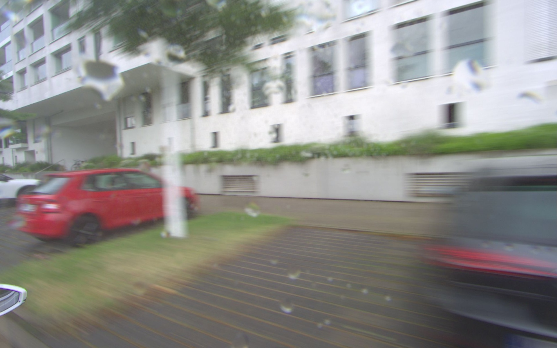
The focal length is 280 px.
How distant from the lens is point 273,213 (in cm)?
791

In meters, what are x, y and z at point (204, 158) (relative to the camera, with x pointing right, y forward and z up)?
(-3.40, 13.03, 0.92)

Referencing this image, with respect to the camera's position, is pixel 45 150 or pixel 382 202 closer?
pixel 382 202

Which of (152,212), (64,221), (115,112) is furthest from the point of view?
(115,112)

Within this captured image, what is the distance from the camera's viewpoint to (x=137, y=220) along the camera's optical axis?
649 cm

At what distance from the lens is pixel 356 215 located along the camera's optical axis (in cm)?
718

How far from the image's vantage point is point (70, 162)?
1132 inches

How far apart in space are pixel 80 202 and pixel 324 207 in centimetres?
606

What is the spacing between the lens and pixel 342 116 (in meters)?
12.7

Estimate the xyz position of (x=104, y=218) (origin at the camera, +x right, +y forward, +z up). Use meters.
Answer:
(-3.60, 5.86, -0.78)

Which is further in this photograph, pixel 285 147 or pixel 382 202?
pixel 285 147

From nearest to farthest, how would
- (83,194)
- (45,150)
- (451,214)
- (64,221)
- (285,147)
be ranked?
(451,214) → (64,221) → (83,194) → (285,147) → (45,150)

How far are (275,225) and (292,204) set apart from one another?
127 inches

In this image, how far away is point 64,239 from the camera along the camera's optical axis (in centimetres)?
617

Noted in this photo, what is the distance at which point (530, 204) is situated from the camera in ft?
5.54

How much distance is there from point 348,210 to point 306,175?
8.86 feet

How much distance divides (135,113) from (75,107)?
25.6 feet

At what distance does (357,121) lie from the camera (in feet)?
41.0

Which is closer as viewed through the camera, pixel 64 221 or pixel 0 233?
pixel 64 221

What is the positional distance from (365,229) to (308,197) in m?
4.60

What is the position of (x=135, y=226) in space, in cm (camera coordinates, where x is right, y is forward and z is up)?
(-366, 725, -116)

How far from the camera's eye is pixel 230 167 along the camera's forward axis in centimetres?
1222

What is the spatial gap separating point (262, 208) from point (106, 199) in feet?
13.9
